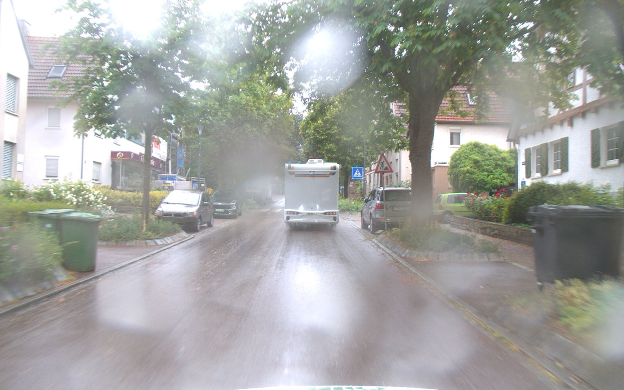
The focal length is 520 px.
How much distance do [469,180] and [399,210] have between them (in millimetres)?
10568

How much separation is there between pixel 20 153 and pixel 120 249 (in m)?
13.1

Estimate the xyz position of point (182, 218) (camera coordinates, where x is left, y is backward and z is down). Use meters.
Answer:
(5.07, -19.73, 0.95)

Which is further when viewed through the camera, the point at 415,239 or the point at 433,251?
the point at 415,239

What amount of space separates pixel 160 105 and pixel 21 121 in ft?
35.8

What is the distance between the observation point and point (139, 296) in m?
7.86

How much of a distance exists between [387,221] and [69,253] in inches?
476

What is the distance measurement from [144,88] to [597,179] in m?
15.9

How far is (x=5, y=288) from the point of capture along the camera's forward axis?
721 cm

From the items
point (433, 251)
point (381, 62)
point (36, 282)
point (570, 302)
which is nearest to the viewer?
point (570, 302)

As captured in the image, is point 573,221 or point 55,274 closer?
point 573,221

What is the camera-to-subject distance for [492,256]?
1203 cm

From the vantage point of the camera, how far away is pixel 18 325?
7653 mm

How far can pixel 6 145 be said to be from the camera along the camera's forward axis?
22.6m

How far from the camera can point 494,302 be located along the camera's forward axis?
24.4 ft

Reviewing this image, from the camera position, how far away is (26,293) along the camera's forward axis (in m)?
7.51

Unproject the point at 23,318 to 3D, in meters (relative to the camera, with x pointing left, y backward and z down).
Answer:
(4.26, -7.60, 1.75)

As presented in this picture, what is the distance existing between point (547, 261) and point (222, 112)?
26.2 metres

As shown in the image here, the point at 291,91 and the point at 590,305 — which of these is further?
the point at 291,91

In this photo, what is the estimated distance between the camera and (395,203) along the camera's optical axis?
19600 millimetres

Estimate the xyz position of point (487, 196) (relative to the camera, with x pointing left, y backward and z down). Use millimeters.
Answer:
(-7760, -23867, 186)

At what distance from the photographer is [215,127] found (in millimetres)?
34409

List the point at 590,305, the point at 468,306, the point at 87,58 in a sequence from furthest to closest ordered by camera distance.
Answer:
the point at 87,58
the point at 468,306
the point at 590,305
